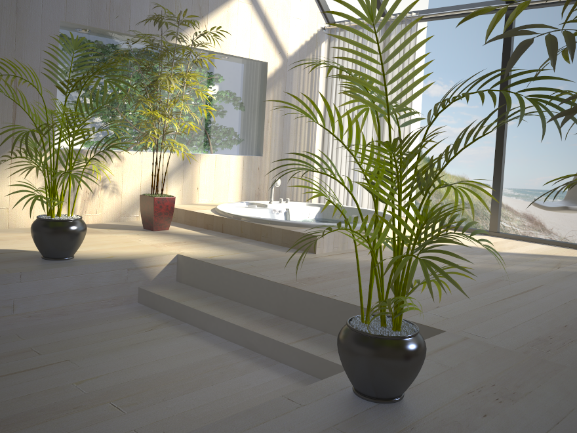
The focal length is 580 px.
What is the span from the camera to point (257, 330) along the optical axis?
281 cm

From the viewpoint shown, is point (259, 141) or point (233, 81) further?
point (259, 141)

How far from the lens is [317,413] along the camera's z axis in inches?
63.5

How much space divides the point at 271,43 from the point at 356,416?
4.85 m

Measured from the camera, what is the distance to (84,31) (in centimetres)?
445

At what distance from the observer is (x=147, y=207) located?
446cm

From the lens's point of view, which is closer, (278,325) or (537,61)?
(278,325)

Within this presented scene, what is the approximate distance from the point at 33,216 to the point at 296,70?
10.3 feet

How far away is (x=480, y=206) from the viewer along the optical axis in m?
14.9

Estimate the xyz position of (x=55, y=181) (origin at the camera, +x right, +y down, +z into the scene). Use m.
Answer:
(-1.30, -0.20, 3.22)

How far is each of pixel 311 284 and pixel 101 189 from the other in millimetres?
2384

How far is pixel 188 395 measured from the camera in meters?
2.29

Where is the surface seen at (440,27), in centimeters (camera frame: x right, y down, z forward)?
(389, -482, 1452)

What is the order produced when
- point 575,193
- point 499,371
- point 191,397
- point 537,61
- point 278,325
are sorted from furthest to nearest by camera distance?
1. point 537,61
2. point 575,193
3. point 278,325
4. point 191,397
5. point 499,371

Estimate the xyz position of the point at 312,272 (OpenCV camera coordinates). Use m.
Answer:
(0.14, 0.32, 3.36)

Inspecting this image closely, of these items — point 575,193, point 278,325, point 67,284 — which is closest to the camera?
point 278,325

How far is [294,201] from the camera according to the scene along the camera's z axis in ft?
20.5

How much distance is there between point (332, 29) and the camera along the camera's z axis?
6.35m

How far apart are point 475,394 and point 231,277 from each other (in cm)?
175

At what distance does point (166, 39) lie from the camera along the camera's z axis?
4950 millimetres

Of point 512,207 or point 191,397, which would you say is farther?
point 512,207

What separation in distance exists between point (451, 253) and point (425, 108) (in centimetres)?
1393

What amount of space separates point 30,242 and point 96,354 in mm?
1425
